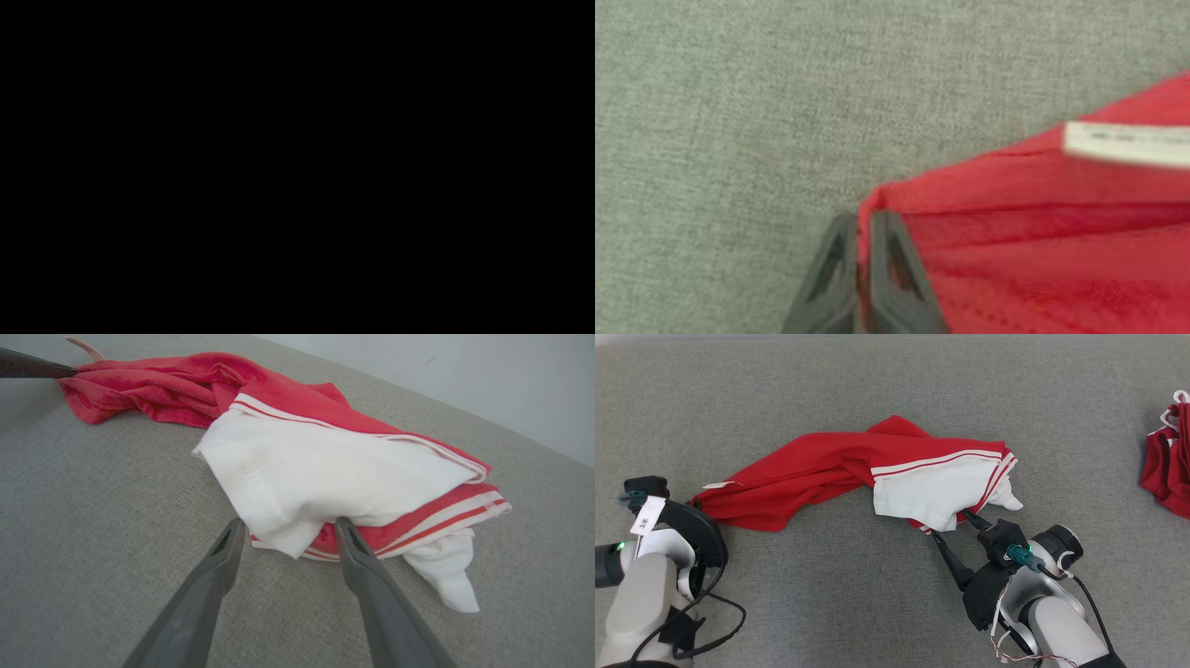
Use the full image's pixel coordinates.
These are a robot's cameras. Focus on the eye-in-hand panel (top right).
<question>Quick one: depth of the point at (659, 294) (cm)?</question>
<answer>About 9.7 centimeters</answer>
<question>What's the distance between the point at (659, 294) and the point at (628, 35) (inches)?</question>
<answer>About 2.5 inches</answer>
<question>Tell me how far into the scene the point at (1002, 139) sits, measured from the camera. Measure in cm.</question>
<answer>About 10.9 centimeters</answer>
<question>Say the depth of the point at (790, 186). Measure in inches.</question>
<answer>About 4.1 inches</answer>
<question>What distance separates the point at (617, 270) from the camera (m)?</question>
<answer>About 0.099 meters</answer>
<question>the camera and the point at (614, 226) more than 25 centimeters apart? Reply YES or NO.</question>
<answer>NO</answer>
